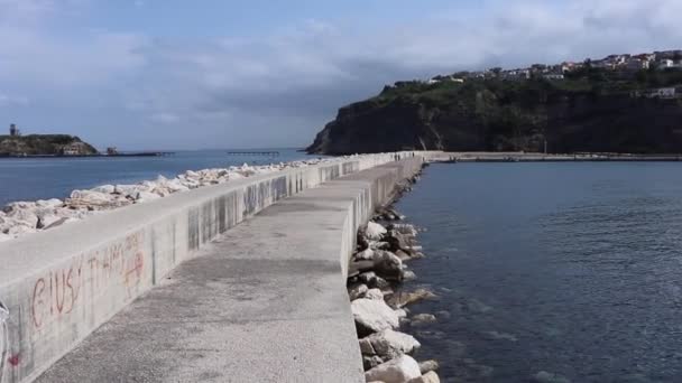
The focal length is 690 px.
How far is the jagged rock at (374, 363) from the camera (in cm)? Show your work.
Edge pixels: (362, 361), (383, 361)
Actual size ≈ 22.1 cm
Size in the image = 383 - 362 = 21 px
Depth = focal length · actual size / size in the image = 690 · 22.1 / 21 = 726.1 cm
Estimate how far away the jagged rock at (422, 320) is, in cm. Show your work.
Edge pixels: (410, 321), (435, 316)
Actual size ≈ 39.3 cm
Size in the image = √((435 - 410)² + (321 - 316)²) = 25 px
Depth = focal length · actual size / size in the image = 690 · 39.3 / 25 = 1084.7 cm
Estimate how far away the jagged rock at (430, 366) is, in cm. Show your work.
Edge pixels: (419, 367), (438, 364)
Actual size ≈ 23.2 cm
Size in the image = √((438 - 419)² + (367 - 364)²) = 19 px
Depth = focal length · actual size / size in the image = 690 · 23.2 / 19 = 842.5 cm
